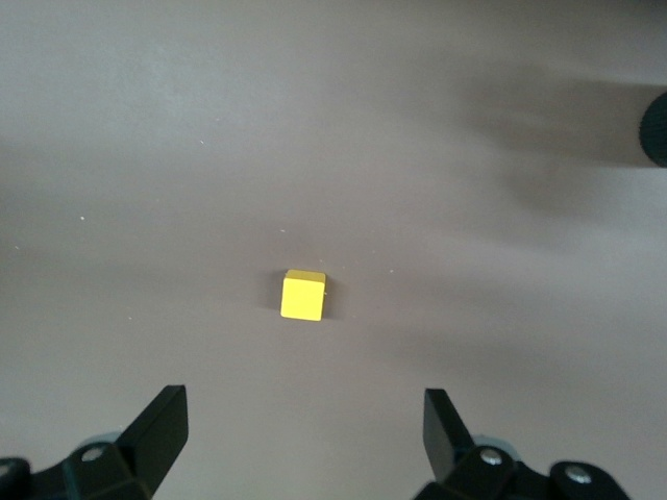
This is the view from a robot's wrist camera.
The depth of point column 436, row 177 is 50.2 cm.
Point column 198, row 326 appears at a camera distance of 55.1 cm.
Point column 586, row 449 lies at roughly 57.2 cm from the camera.
The distance between the lens and point column 639, row 255 is 51.5 cm.
From where the picture was taken, point column 414, row 244 is about 52.0 cm away.
